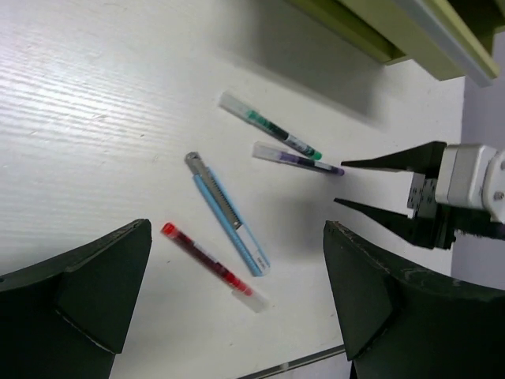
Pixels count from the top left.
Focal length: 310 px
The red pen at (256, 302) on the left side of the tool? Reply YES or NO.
NO
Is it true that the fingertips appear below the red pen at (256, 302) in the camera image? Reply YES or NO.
NO
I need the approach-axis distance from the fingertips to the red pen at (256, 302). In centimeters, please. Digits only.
3.3
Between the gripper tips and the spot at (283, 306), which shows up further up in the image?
the gripper tips
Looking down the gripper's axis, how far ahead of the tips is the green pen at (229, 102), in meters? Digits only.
0.164
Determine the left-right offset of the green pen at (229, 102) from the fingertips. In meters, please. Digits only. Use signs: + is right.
-0.012
